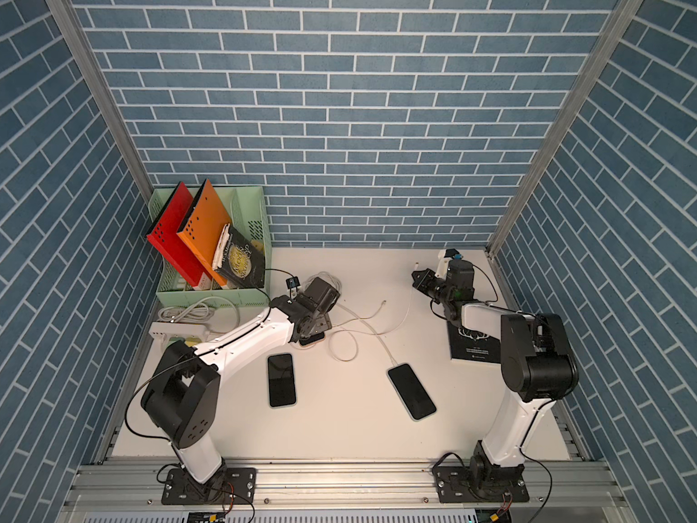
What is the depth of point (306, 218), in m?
1.167
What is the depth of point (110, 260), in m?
0.894
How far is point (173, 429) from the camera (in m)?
0.457
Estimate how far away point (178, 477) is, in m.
0.758
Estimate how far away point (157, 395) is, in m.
0.481
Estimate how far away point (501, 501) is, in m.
0.731
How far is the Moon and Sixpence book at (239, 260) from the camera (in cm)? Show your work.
True size ~ 17.8 cm
Endpoints: (239, 231), (239, 290)
Size in the image = 290 - 231 = 59 px
Focal length ~ 330 px
Distance from the camera = focal length * true size / size in the image = 330 * 17.8 / 59 = 99.6 cm
